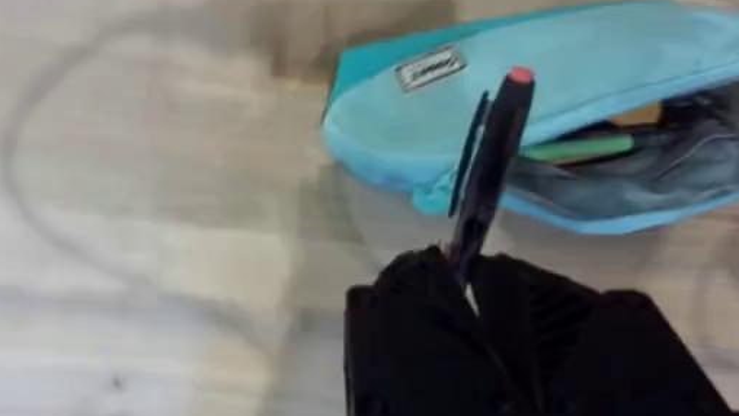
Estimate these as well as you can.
Let me know the depth of the surface at [348, 16].
=> The depth of the surface at [348, 16] is 304 mm.
Let me know the depth of the surface at [114, 250].
=> The depth of the surface at [114, 250] is 312 mm.
Let me know the depth of the open bag at pixel [562, 121].
=> The depth of the open bag at pixel [562, 121] is 239 mm.
Let me know the depth of the surface at [528, 201].
=> The depth of the surface at [528, 201] is 253 mm.
Let me know the depth of the surface at [685, 134].
=> The depth of the surface at [685, 134] is 313 mm.
Let me know the depth of the surface at [637, 47].
=> The depth of the surface at [637, 47] is 262 mm.
what is distance between the surface at [528, 201] and the open bag at pixel [562, 121]
=> Measured in 3D, the distance from the surface at [528, 201] to the open bag at pixel [562, 121] is 39 mm.
Let me know the depth of the surface at [285, 394].
=> The range from the camera to the surface at [285, 394] is 354 mm.
